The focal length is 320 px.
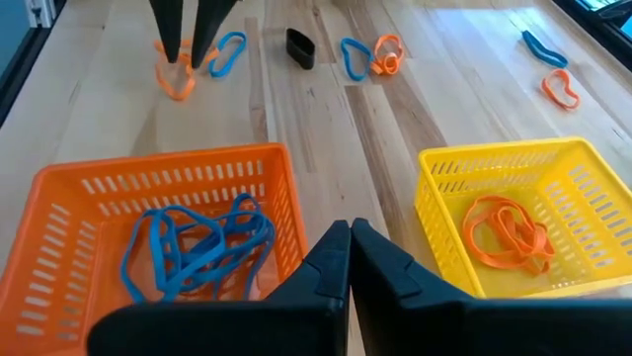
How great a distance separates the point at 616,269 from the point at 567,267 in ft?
0.095

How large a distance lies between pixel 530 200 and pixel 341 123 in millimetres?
187

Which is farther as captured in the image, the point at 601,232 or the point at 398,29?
the point at 398,29

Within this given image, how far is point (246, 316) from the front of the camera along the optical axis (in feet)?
0.110

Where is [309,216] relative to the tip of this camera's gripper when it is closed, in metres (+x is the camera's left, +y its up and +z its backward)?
(0.020, -0.012, -0.148)

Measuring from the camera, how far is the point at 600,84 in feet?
1.335

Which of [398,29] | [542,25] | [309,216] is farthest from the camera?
[542,25]

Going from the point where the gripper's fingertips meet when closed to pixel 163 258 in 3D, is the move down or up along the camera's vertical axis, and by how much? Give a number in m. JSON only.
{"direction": "down", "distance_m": 0.036}

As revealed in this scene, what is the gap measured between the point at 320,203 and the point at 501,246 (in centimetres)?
14.8

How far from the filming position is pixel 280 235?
22.9cm

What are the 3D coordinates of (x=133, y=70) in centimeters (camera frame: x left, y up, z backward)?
(19.5, 11.1, -33.0)

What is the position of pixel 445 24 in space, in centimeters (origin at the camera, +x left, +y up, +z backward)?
(-17.7, 21.8, -45.2)

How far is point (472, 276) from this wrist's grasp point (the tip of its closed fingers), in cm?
11.3

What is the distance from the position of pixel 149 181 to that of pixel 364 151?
0.181m

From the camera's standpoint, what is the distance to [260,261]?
0.225 metres

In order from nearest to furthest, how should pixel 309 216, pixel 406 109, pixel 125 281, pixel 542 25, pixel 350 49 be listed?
1. pixel 125 281
2. pixel 309 216
3. pixel 406 109
4. pixel 350 49
5. pixel 542 25

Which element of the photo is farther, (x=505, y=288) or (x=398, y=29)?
(x=398, y=29)

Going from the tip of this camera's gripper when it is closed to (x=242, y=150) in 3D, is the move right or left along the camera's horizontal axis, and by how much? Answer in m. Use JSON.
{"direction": "left", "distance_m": 0.064}

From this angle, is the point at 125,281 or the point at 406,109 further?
the point at 406,109

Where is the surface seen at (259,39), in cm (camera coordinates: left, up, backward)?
(7.5, 16.6, -38.3)

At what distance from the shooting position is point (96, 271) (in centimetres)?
21.1

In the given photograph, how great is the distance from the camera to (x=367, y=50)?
1.263 ft

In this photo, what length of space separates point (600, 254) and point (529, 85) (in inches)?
8.99

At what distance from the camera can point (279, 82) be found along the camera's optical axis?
1.126 ft

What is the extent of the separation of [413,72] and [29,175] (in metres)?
0.384

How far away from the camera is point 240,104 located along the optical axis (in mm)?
319

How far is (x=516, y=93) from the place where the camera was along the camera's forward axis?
378mm
